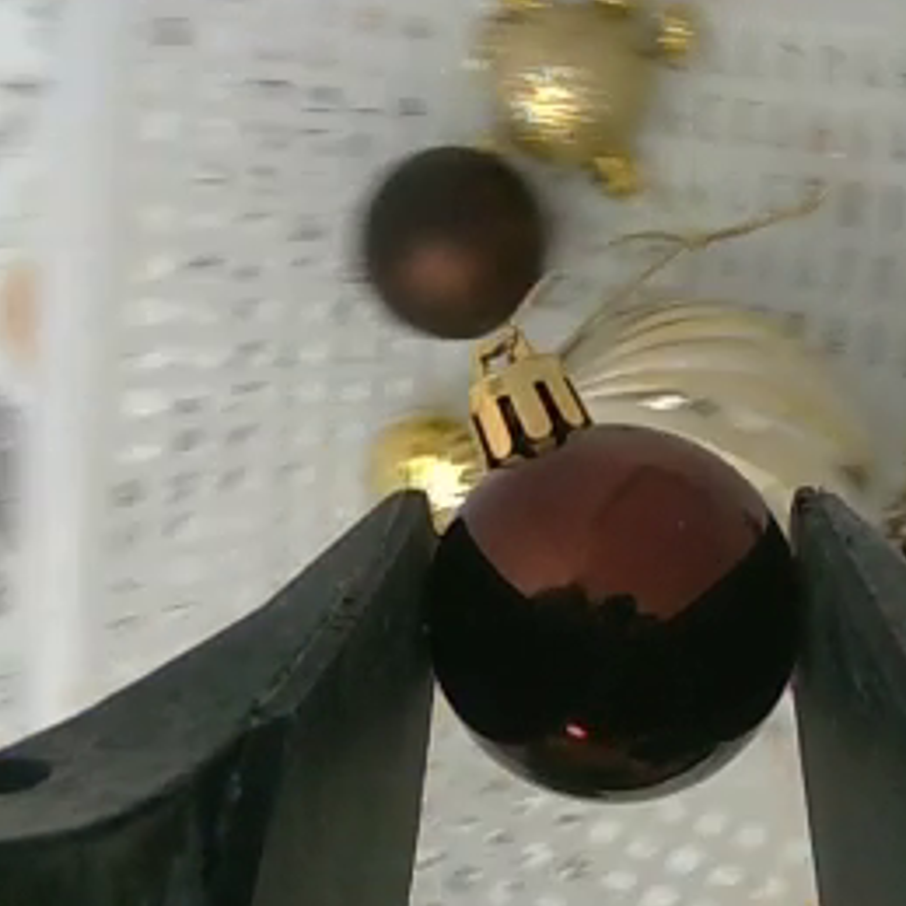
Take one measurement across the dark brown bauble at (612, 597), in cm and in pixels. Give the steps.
Real span ≈ 3.5 cm
Edges: (612, 428), (612, 795)
Span in the image = 795 - 428 = 367 px
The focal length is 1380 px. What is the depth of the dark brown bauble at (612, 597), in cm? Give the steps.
Distance from the camera = focal length * real span / span in the image = 1380 * 3.5 / 367 = 13.2 cm
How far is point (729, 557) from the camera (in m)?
0.13
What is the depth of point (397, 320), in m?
0.33
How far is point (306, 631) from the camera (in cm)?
10.2
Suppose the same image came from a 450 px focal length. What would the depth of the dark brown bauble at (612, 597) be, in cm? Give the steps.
Distance from the camera = focal length * real span / span in the image = 450 * 3.5 / 367 = 4.3 cm
